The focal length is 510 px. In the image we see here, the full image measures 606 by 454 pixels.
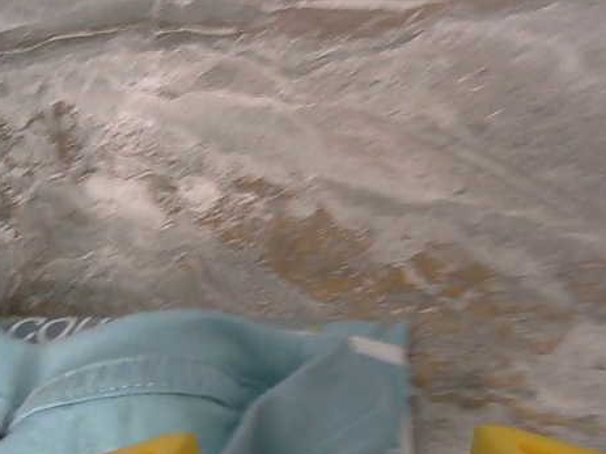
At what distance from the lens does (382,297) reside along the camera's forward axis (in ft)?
0.515

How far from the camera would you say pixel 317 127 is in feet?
0.601

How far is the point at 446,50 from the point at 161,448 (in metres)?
0.157

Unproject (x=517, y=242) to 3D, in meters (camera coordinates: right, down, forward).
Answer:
(0.065, 0.005, 0.152)

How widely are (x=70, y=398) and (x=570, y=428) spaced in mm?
131

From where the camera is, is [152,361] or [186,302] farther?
[186,302]

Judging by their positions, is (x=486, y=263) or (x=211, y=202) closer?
(x=486, y=263)

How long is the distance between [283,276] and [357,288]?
0.025 metres

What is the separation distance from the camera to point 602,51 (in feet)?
0.546

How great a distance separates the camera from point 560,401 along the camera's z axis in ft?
0.443

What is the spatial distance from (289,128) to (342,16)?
0.163 feet

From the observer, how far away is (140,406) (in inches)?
4.78

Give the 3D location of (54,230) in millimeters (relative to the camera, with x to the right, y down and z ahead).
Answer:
(-93, 2, 196)

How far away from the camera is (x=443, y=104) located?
0.174 meters

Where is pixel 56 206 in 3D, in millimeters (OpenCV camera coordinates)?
(-94, -8, 200)

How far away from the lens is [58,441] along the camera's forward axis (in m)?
0.120

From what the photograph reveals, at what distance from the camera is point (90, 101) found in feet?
0.699

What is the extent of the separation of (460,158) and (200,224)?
9.1cm

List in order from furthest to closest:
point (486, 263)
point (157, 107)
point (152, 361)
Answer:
point (157, 107)
point (486, 263)
point (152, 361)

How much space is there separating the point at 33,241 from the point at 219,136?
8.1cm

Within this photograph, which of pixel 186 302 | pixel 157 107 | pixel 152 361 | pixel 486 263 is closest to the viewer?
pixel 152 361

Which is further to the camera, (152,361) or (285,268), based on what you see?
(285,268)

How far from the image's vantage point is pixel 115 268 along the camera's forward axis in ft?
0.604
